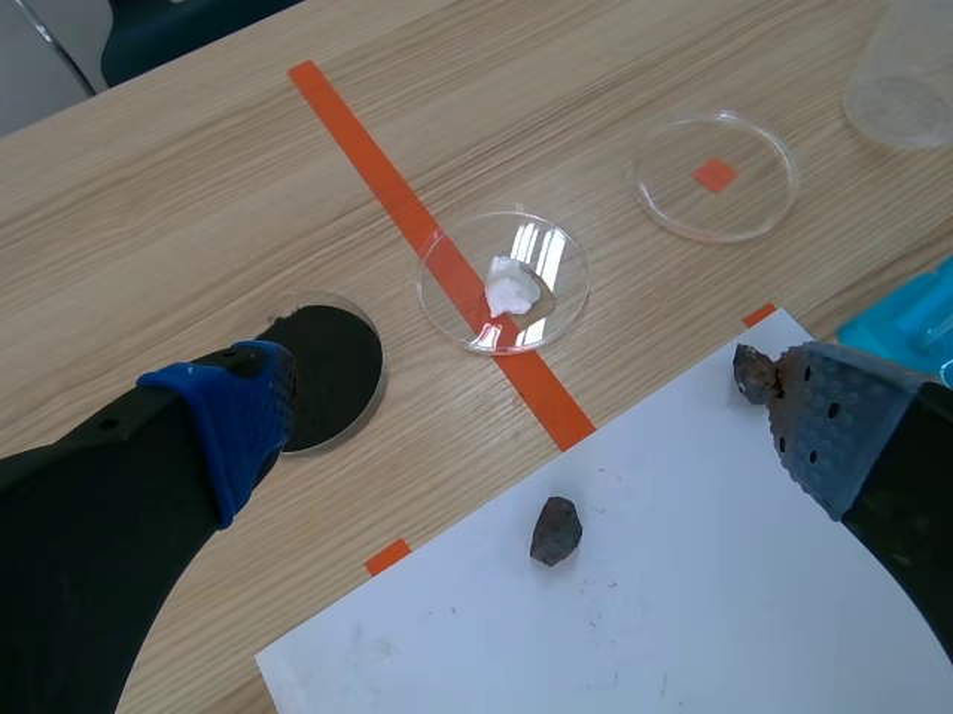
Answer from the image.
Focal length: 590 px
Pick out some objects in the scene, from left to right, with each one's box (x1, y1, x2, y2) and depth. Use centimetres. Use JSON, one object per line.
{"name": "petri dish with black powder", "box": [255, 293, 386, 455], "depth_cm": 29.8}
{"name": "white paper sheet", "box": [258, 342, 953, 714], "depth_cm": 24.3}
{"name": "clear petri dish", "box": [417, 211, 590, 356], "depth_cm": 31.8}
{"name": "white cotton piece", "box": [485, 256, 542, 318], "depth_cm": 29.2}
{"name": "clear petri dish", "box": [633, 110, 800, 242], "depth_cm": 33.3}
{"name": "blue plastic tray", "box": [838, 257, 953, 376], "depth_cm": 26.4}
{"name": "clear plastic cup", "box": [844, 0, 953, 149], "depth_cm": 31.1}

